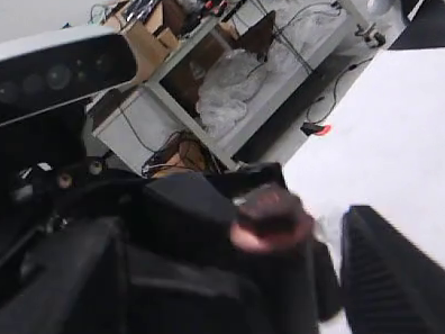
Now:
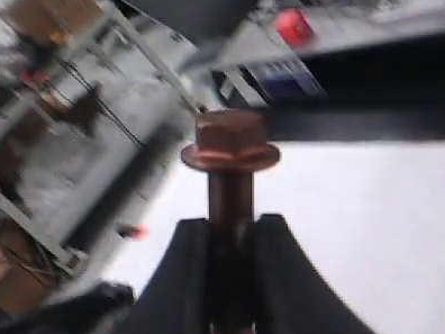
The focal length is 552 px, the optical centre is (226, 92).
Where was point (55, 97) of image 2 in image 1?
[233, 24]
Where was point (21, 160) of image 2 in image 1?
[201, 82]
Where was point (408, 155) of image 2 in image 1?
out of view
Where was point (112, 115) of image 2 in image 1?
[287, 41]
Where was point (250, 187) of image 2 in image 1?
moved
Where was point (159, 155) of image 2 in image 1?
[330, 86]
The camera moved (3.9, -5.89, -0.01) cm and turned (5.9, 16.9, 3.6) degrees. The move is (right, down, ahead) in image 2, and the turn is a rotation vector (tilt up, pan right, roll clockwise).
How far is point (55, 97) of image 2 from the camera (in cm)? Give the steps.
Same point in image 1: (233, 24)
Lens distortion: small
Without the rotation = (233, 24) rotated by (-5.9, -16.9, -3.6) degrees = (64, 85)
Parallax in y = 85 − 97 = -12 px
Pixels from centre = 85 − 92 = -7 px
Depth = (focal length × move down − pixels from centre × move ahead) ÷ parallax = (552 × (-5.89) − (-7) × (-0.01)) ÷ (-12) = (-3251.28 − 0.07) ÷ (-12) = -3251.35 ÷ (-12) = 270.9 cm
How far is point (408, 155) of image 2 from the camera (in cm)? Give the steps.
Same point in image 1: out of view, so can't triangulate
Depth ≈ 54.9 cm
